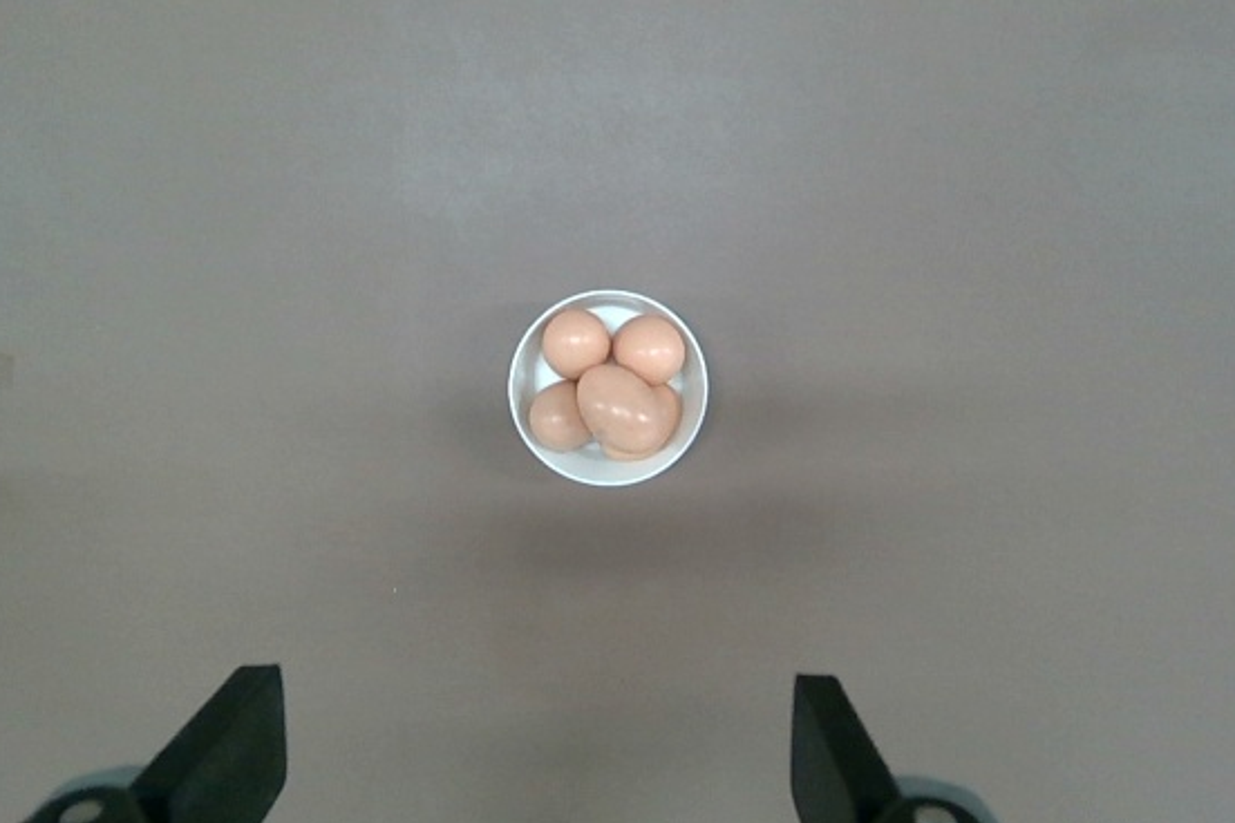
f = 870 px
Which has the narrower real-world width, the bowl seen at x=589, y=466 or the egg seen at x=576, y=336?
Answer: The egg
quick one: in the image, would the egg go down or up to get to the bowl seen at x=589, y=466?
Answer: Down
